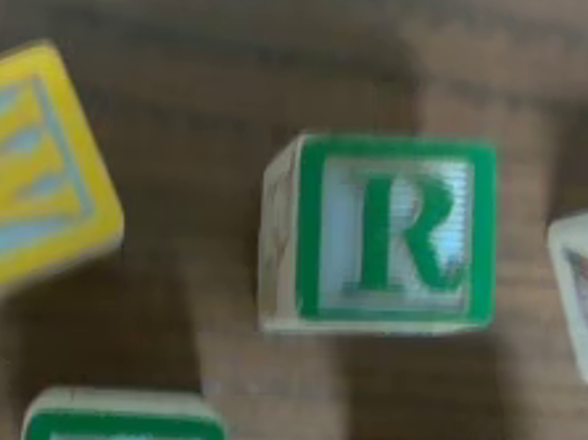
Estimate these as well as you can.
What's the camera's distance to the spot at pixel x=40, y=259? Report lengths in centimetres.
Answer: 12.0
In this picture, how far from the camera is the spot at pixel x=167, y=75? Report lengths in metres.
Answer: 0.159
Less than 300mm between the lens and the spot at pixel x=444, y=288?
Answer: Yes.
